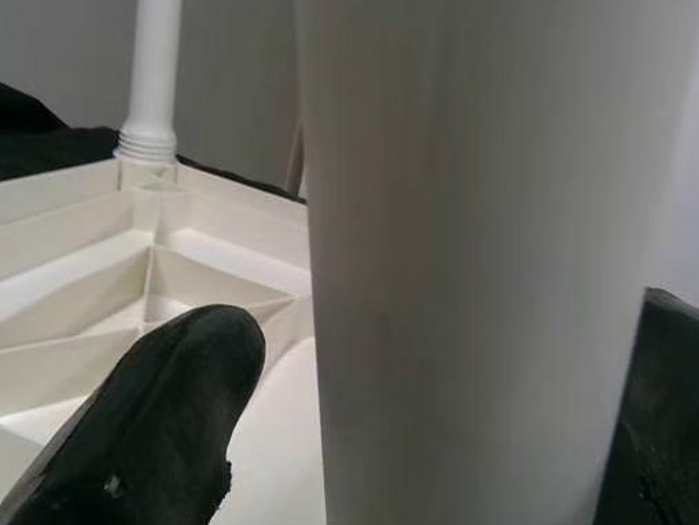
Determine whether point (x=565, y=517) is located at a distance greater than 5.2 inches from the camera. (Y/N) N
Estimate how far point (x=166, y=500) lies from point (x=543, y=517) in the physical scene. Approx. 1.8 inches
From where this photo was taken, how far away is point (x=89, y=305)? Approx. 12.1 inches
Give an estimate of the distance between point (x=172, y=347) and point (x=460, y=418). Approx. 1.6 inches
